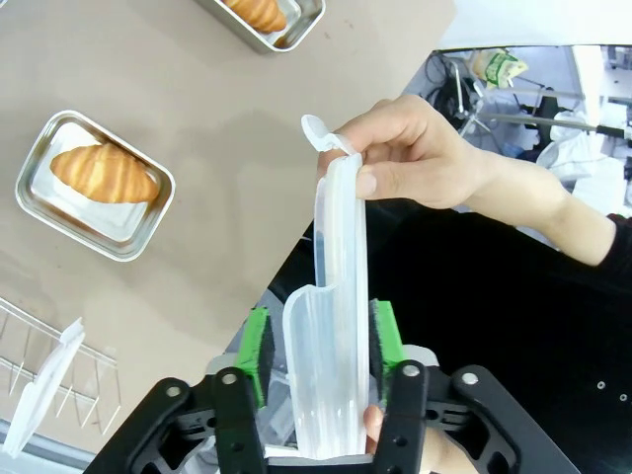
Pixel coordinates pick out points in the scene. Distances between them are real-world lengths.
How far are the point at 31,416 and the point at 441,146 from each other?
466 mm

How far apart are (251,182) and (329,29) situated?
0.287 metres

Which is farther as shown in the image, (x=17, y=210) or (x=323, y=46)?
(x=323, y=46)

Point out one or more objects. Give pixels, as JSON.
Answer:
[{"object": "translucent lid", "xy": [338, 257]}]

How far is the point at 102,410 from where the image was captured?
47.4cm

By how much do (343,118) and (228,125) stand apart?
20.5cm

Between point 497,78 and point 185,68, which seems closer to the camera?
point 185,68

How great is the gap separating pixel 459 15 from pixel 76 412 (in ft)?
6.642

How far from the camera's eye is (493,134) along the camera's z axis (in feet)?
7.732

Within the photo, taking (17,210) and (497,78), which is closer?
(17,210)

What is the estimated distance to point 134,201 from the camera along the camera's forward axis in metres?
0.415

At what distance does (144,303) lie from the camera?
48.2 cm

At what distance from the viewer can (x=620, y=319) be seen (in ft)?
1.025

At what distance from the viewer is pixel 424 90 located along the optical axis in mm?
1869

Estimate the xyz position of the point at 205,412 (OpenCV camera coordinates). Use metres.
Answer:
(-0.032, 0.048, 0.094)

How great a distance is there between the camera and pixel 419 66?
2.126 ft

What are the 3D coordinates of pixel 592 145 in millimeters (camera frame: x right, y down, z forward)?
(1781, -646, 1756)

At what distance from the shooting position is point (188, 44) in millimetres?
411
